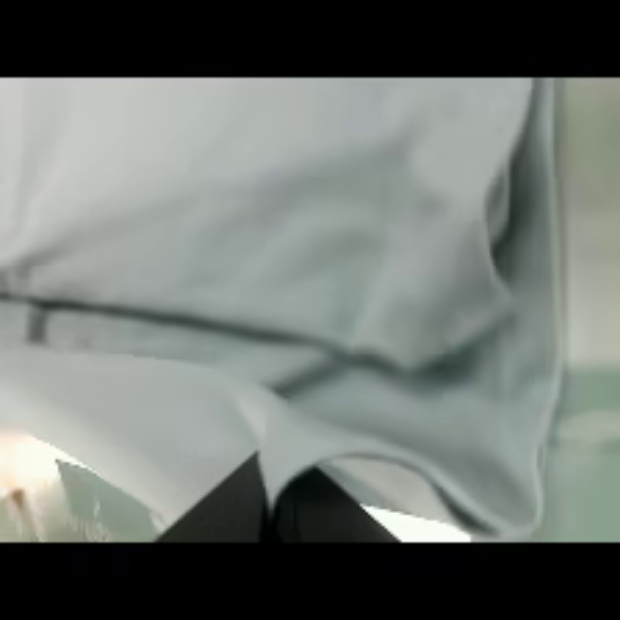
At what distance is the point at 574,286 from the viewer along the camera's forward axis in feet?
0.591

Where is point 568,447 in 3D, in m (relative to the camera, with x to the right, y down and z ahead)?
(0.094, 0.032, 0.200)

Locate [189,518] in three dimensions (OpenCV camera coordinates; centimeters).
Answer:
(-1.8, 3.9, 14.1)

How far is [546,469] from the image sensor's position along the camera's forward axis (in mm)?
208

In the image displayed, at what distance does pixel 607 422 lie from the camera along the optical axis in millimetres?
188

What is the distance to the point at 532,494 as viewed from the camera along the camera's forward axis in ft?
0.701

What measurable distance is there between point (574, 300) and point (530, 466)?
0.199 ft

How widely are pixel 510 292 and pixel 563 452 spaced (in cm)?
5.4

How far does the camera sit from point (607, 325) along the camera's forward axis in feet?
0.580

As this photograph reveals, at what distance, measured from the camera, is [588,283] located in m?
0.177

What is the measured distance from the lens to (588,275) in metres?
0.176

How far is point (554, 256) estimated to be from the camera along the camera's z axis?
181 mm

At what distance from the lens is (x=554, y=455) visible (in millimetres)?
204

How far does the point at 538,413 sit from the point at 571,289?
0.044m

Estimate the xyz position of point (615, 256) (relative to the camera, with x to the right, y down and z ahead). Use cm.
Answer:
(9.2, -2.3, 16.9)

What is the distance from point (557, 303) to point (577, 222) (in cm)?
2.4
